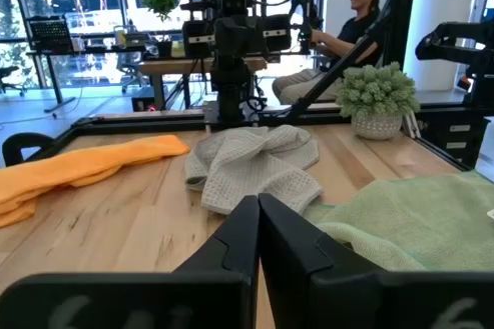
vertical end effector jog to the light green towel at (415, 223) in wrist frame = 159 millimetres down.
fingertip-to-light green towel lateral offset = 219 millimetres right.
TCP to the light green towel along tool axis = 242 millimetres.
